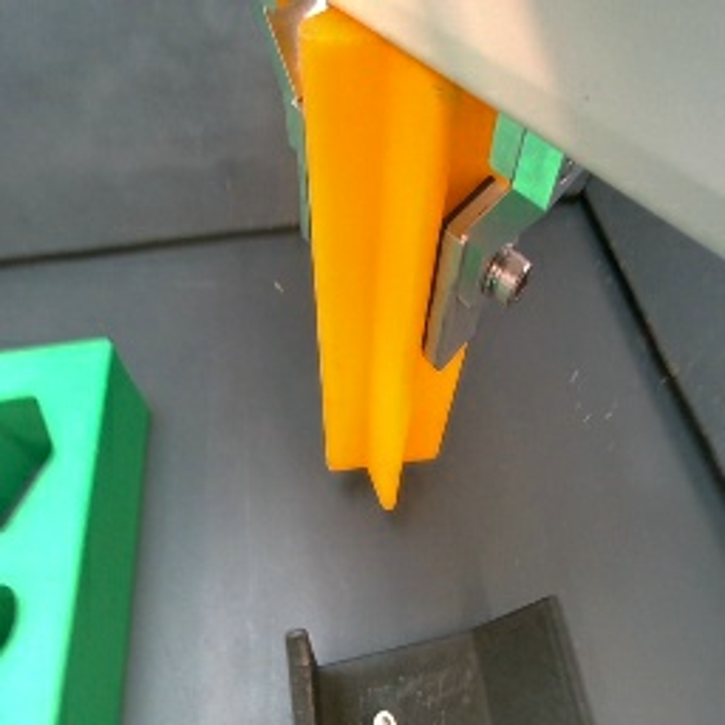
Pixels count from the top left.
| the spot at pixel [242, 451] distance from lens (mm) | 243 |
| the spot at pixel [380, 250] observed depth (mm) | 125 |
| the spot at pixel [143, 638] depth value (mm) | 203 |
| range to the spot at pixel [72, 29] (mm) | 268 |
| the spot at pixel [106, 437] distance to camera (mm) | 198 |
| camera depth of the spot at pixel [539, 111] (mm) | 69 |
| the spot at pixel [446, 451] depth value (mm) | 245 |
